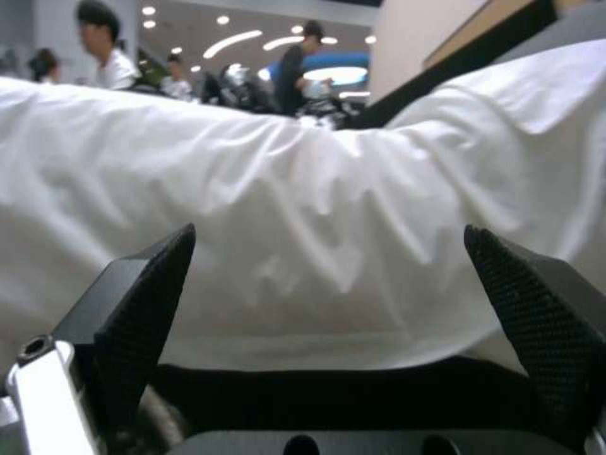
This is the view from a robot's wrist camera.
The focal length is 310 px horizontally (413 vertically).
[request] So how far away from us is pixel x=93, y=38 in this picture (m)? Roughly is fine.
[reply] 1.56 m.
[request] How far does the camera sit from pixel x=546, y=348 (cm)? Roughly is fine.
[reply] 8 cm.
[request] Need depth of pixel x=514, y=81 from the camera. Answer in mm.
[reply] 280 mm.
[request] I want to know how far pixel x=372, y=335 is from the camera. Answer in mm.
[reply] 258 mm.
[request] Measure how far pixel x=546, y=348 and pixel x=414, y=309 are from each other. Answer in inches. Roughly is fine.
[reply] 7 in.
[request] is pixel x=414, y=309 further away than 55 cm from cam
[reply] No.
